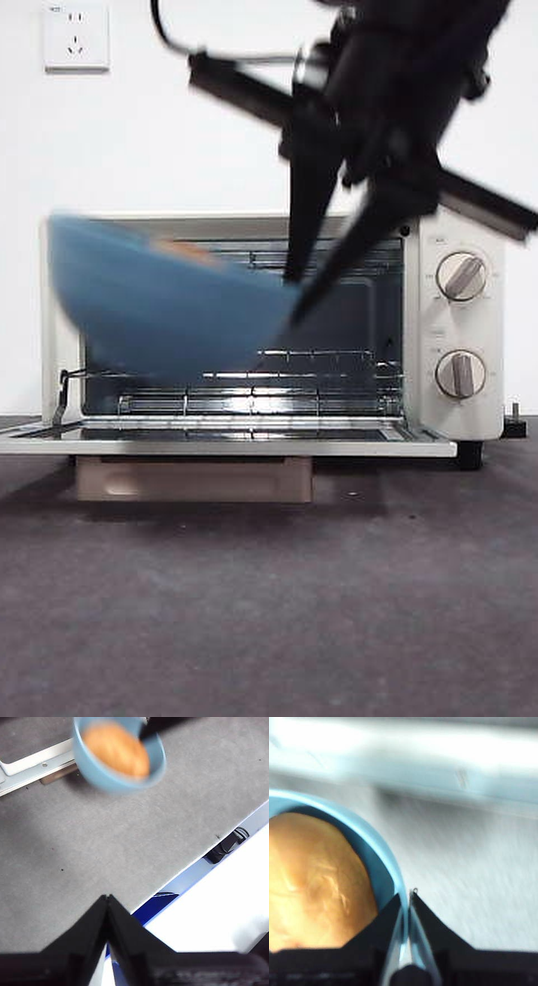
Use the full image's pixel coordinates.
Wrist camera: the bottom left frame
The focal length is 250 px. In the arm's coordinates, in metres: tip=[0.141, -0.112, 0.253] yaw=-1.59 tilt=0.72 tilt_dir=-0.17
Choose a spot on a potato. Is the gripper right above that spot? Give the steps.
Potato: pixel (116, 749)
Spot straight below the gripper: (85, 934)
Gap right in the picture ≈ 0.029 m
Gap up in the picture ≈ 0.215 m
Picture right, in the arm's axes = (cos(yaw), sin(yaw)) = (cos(-1.59), sin(-1.59)) = (-0.019, -1.000)
Picture up, in the arm's axes = (-sin(yaw), cos(yaw)) = (1.000, -0.019)
Move = gap right × picture right + gap up × picture up = 0.029 × (-0.019, -1.000) + 0.215 × (1.000, -0.019) = (0.214, -0.033) m
New position = tip + move = (0.141, -0.112) + (0.214, -0.033) = (0.355, -0.145) m
Length of the move = √(0.214² + (-0.033)²) = 0.217 m
Lined up (within 0.02 m)? 0.217 ≥ 0.02, so no
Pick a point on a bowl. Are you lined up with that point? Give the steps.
Bowl: pixel (120, 771)
Spot straight below the gripper: (85, 934)
Gap right in the picture ≈ 0.033 m
Gap up in the picture ≈ 0.189 m
Picture right, in the arm's axes = (cos(yaw), sin(yaw)) = (cos(-1.59), sin(-1.59)) = (-0.019, -1.000)
Picture up, in the arm's axes = (-sin(yaw), cos(yaw)) = (1.000, -0.019)
Move = gap right × picture right + gap up × picture up = 0.033 × (-0.019, -1.000) + 0.189 × (1.000, -0.019) = (0.188, -0.037) m
New position = tip + move = (0.141, -0.112) + (0.188, -0.037) = (0.329, -0.149) m
Length of the move = √(0.188² + (-0.037)²) = 0.192 m
Lined up (within 0.02 m)? 0.192 ≥ 0.02, so no
